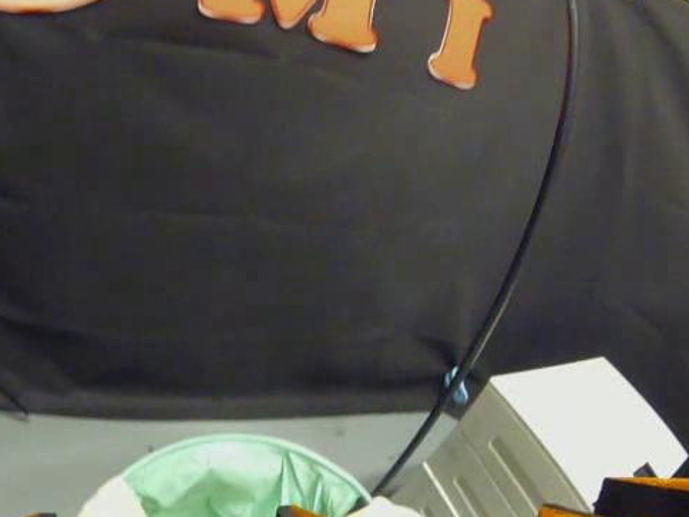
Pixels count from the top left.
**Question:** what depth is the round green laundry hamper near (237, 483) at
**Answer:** roughly 0.564m

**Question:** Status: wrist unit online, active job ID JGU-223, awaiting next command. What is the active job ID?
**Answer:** JGU-223

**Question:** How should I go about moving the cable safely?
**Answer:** Hold it gently and lift it clear without yanking, in case it's attached to something.

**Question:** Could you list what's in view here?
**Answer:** Black cloth, orange letters, black cable, round green container, white box-like unit, gripper parts.

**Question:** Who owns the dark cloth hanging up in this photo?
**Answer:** I can't tell from the photo who owns it.

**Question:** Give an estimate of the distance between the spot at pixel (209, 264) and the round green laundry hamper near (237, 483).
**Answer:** roughly 0.536m

